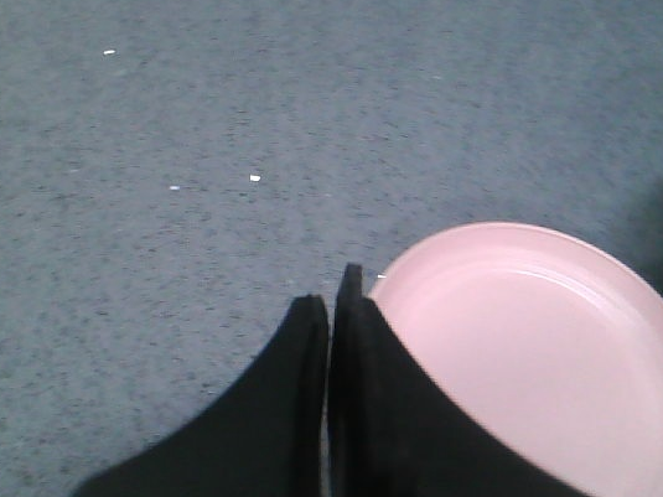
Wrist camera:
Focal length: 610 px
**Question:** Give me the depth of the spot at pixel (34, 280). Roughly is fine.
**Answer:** 40 cm

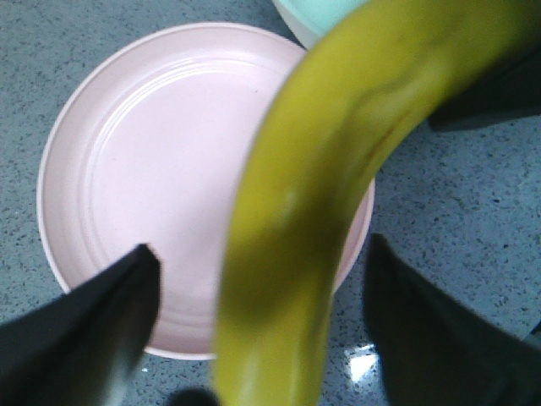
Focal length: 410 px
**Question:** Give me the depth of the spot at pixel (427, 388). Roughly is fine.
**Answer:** 8 cm

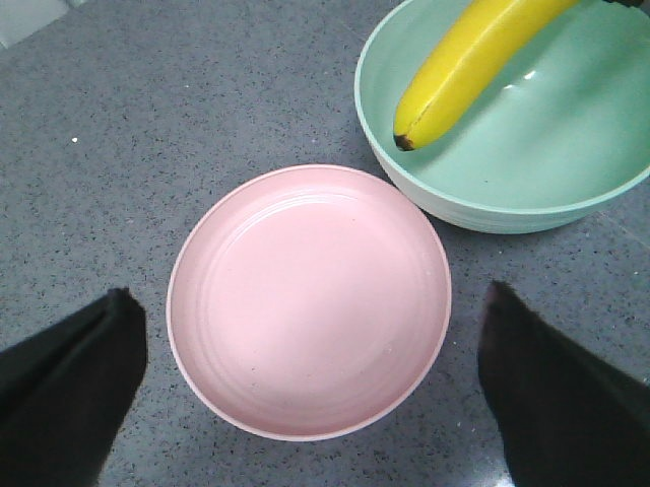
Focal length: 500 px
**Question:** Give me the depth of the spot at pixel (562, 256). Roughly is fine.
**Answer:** 35 cm

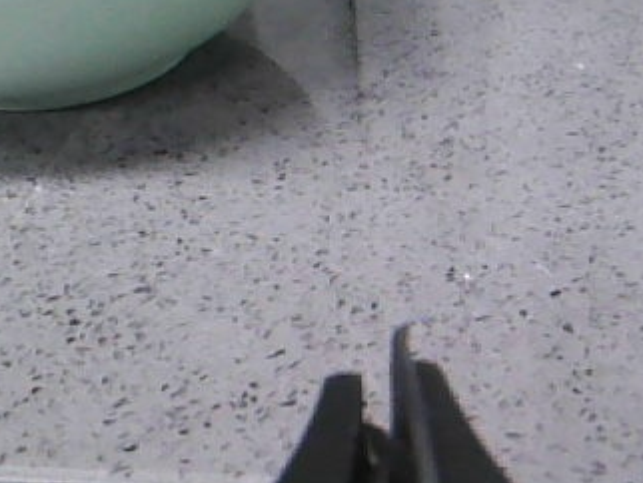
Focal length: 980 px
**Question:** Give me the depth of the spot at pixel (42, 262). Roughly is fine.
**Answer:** 24 cm

